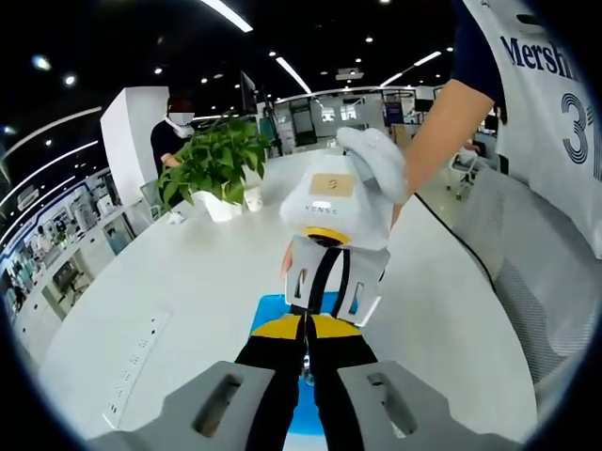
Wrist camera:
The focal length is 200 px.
[request] What's the depth to the potted plant @ (218, 164) (metres)? Tell me briefly.
[reply] Approximately 0.500 meters.
[request] how far is the spot at (158, 249) from the potted plant @ (218, 164) in real life
I need it in metres. Tell me briefly.
[reply] It's about 0.360 meters.
[request] Compute the depth of the spot at (162, 111) in camera coordinates. I need it in metres. Tell me briefly.
[reply] Roughly 2.241 meters.
[request] Let me know the depth of the spot at (447, 134). I need it in metres. Tell me briefly.
[reply] About 0.163 meters.
[request] Between the spot at (317, 120) and the spot at (267, 369), how far is it (metres)? Tell me briefly.
[reply] approx 5.937 meters
[request] The spot at (475, 241) is how far from the camera (metres)? Tell me briefly.
[reply] The camera is 0.286 meters from the spot at (475, 241).
[request] How far back from the lens is the spot at (267, 369) (metres)? Tell me briefly.
[reply] I'd estimate 0.055 meters.
[request] Given 8 meters, is the spot at (317, 120) nearer the camera than that?
[reply] yep
